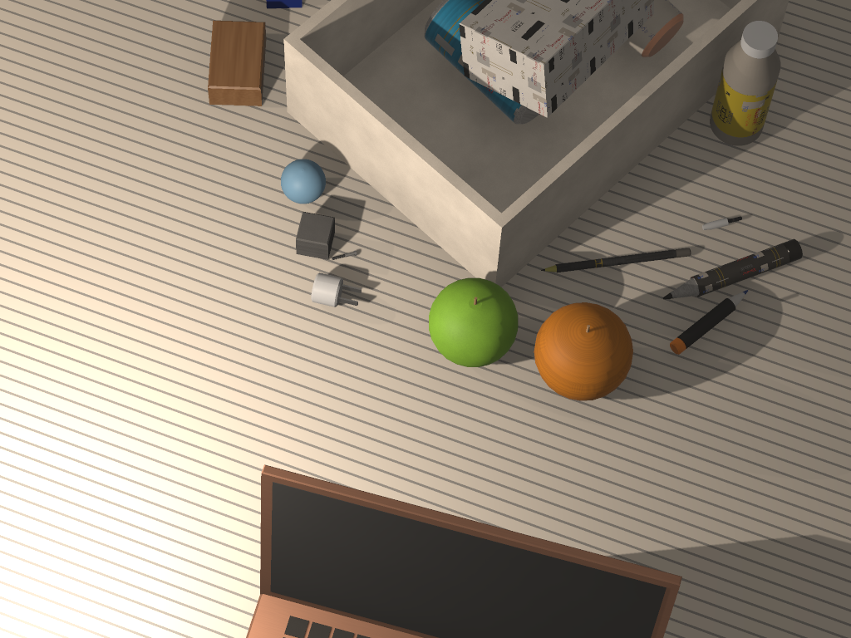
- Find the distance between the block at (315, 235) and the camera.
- 2.09 metres
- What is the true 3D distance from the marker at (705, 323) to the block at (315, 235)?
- 0.35 metres
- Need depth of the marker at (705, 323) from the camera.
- 2.08 metres
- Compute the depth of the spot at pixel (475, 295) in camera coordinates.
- 2.02 metres
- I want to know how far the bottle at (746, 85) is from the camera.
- 2.09 metres
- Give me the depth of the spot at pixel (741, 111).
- 2.12 metres
